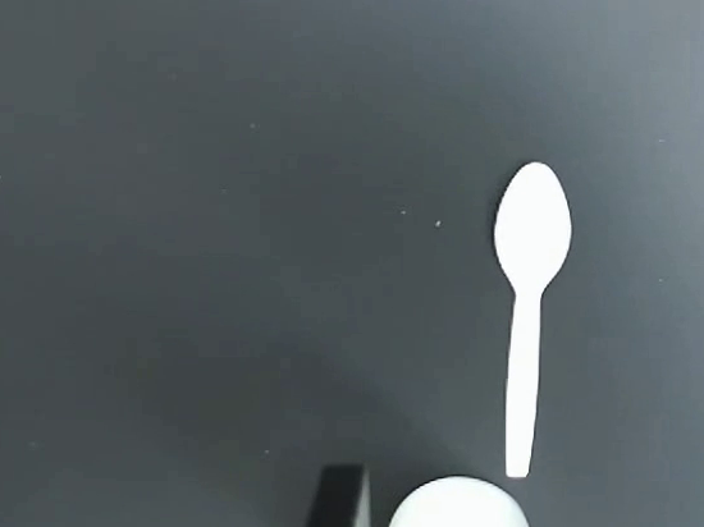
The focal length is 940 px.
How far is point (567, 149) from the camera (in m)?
0.387
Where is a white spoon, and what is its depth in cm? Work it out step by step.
Location: (531, 214)
Endpoints: (532, 163), (532, 452)
Apparent size = 452 − 163 = 289 px
Real size ≈ 13.2 cm
Distance from the camera = focal length × real size / apparent size = 940 × 13.2 / 289 = 42.9 cm
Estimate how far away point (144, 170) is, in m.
0.394
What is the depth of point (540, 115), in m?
0.382
